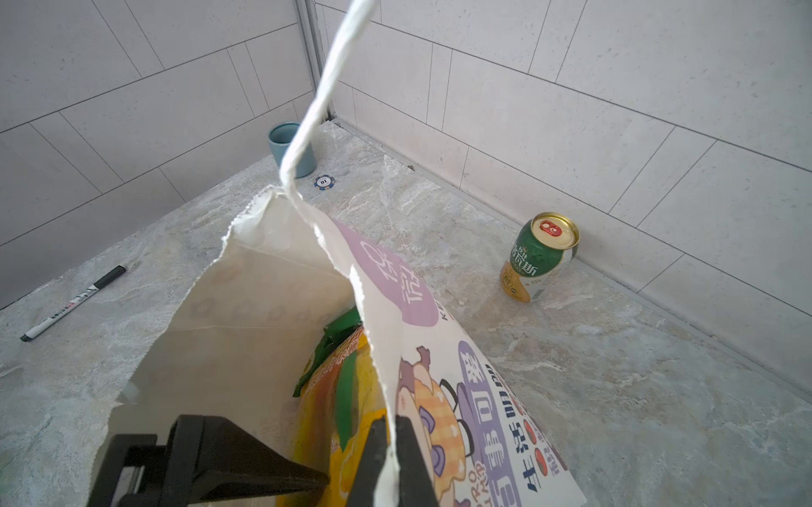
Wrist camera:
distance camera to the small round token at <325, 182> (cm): 57
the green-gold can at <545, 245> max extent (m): 0.12
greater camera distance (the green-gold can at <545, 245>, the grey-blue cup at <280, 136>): grey-blue cup
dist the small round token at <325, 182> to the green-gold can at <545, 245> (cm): 42
